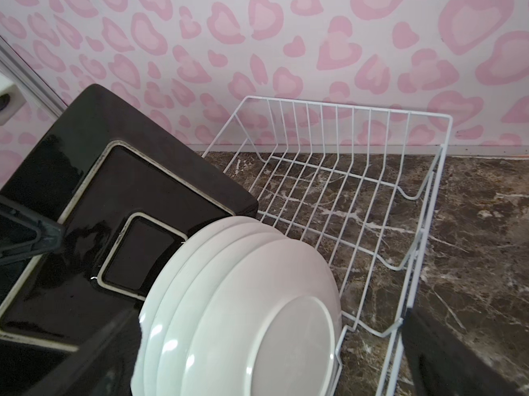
1. How far does the dish rack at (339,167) sit from the gripper fingertips? Answer in centimetres. Return JSON.
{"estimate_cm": 41.8}
